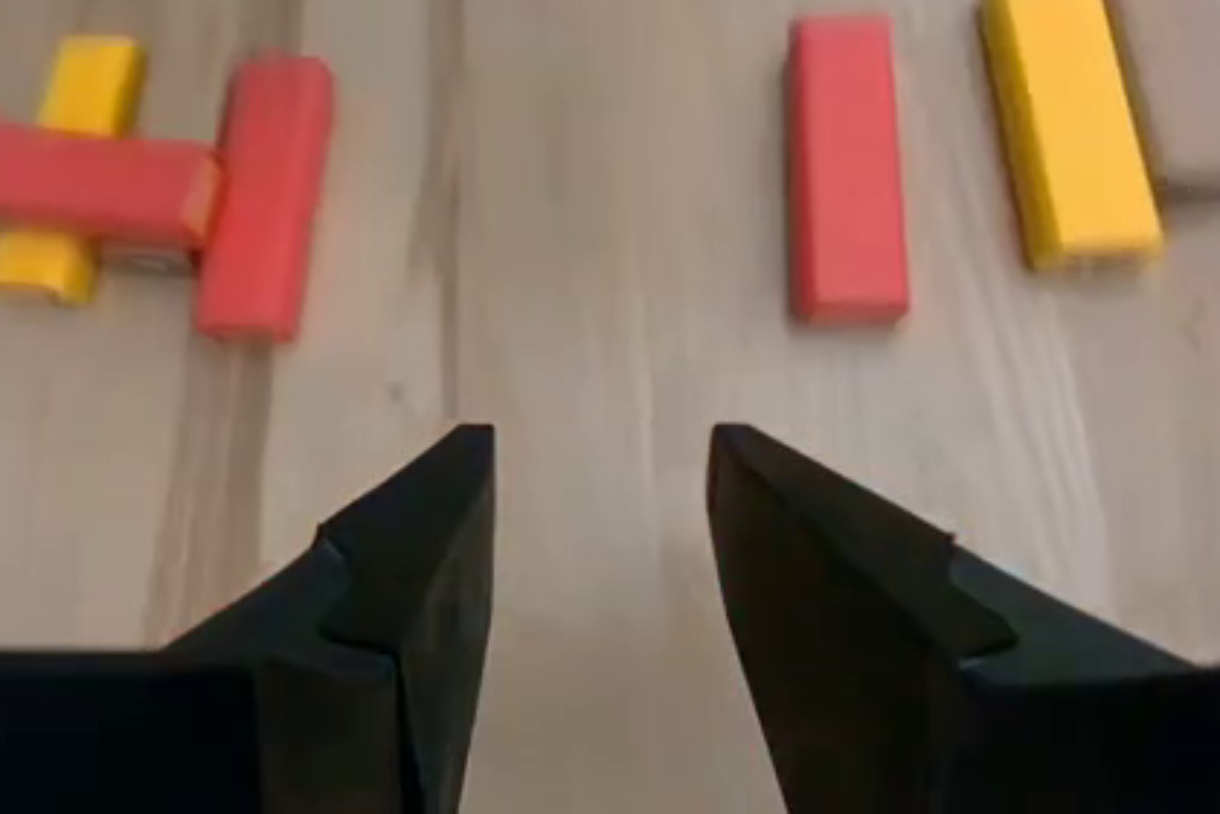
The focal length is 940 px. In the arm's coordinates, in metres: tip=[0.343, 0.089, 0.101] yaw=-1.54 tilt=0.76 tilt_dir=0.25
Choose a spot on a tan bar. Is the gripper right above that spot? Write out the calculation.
Tan bar: pixel (1172, 50)
Where the gripper would land: (671, 556)
Gap right in the picture ≈ 0.120 m
Gap up in the picture ≈ 0.107 m
Picture right, in the arm's axes = (cos(yaw), sin(yaw)) = (cos(-1.54), sin(-1.54)) = (0.031, -1.000)
Picture up, in the arm's axes = (-sin(yaw), cos(yaw)) = (1.000, 0.031)
Move = gap right * picture right + gap up * picture up = 0.120 * (0.031, -1.000) + 0.107 * (1.000, 0.031) = (0.111, -0.117) m
Goal = tip + move = (0.343, 0.089) + (0.111, -0.117) = (0.454, -0.028) m
Length of the move = sqrt(0.111^2 + (-0.117)^2) = 0.161 m
Lined up (within 0.02 m)? 0.161 >= 0.02, so no
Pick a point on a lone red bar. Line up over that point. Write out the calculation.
Lone red bar: pixel (846, 161)
Where the gripper would land: (671, 556)
Gap right in the picture ≈ 0.046 m
Gap up in the picture ≈ 0.086 m
Picture right, in the arm's axes = (cos(yaw), sin(yaw)) = (cos(-1.54), sin(-1.54)) = (0.031, -1.000)
Picture up, in the arm's axes = (-sin(yaw), cos(yaw)) = (1.000, 0.031)
Move = gap right * picture right + gap up * picture up = 0.046 * (0.031, -1.000) + 0.086 * (1.000, 0.031) = (0.087, -0.043) m
Goal = tip + move = (0.343, 0.089) + (0.087, -0.043) = (0.430, 0.046) m
Length of the move = sqrt(0.087^2 + (-0.043)^2) = 0.097 m
Already lined up (within 0.02 m)? 0.097 >= 0.02, so no
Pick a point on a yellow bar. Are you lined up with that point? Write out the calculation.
Yellow bar: pixel (1064, 106)
Where the gripper would land: (671, 556)
Gap right in the picture ≈ 0.095 m
Gap up in the picture ≈ 0.095 m
Picture right, in the arm's axes = (cos(yaw), sin(yaw)) = (cos(-1.54), sin(-1.54)) = (0.031, -1.000)
Picture up, in the arm's axes = (-sin(yaw), cos(yaw)) = (1.000, 0.031)
Move = gap right * picture right + gap up * picture up = 0.095 * (0.031, -1.000) + 0.095 * (1.000, 0.031) = (0.098, -0.092) m
Goal = tip + move = (0.343, 0.089) + (0.098, -0.092) = (0.441, -0.003) m
Length of the move = sqrt(0.098^2 + (-0.092)^2) = 0.134 m
Lined up (within 0.02 m)? 0.134 >= 0.02, so no
